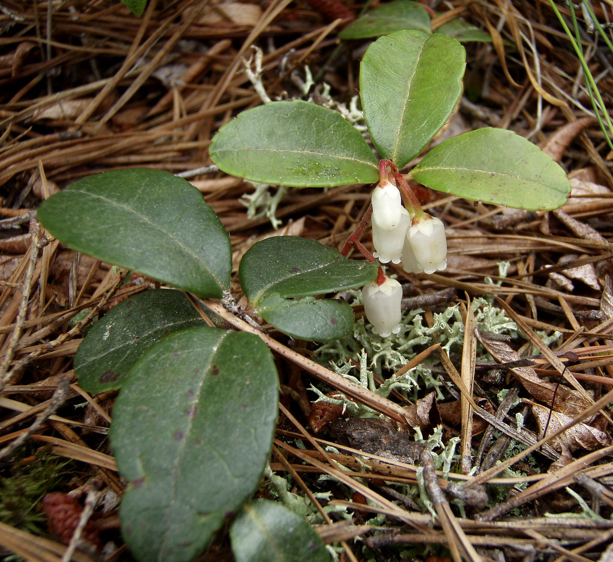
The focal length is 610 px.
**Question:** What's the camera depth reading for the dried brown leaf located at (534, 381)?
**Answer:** 3.7 inches

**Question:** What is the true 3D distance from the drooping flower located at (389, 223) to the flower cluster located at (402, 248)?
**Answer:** 0.4 inches

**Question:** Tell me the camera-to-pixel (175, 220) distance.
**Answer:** 3.4 inches

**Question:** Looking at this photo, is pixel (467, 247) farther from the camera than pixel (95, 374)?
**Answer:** yes

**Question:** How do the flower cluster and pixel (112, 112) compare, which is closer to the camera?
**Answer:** the flower cluster

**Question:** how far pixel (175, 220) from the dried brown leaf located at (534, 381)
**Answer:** 2.4 inches

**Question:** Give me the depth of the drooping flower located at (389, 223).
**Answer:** 3.4 inches

